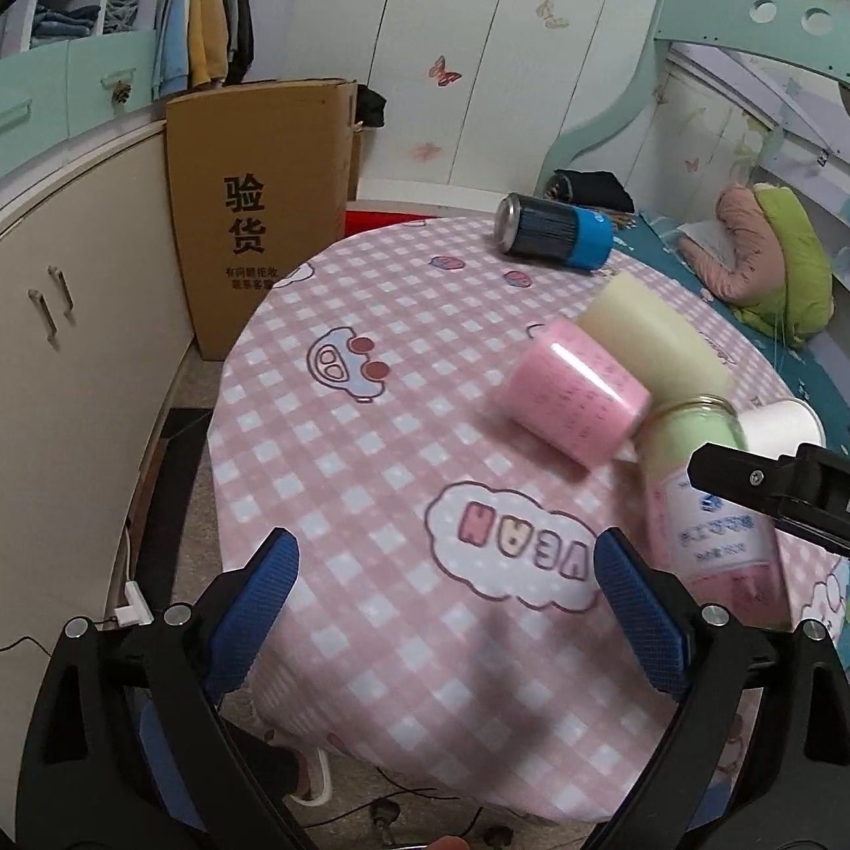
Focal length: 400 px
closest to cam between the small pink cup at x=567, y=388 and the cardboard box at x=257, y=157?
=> small pink cup
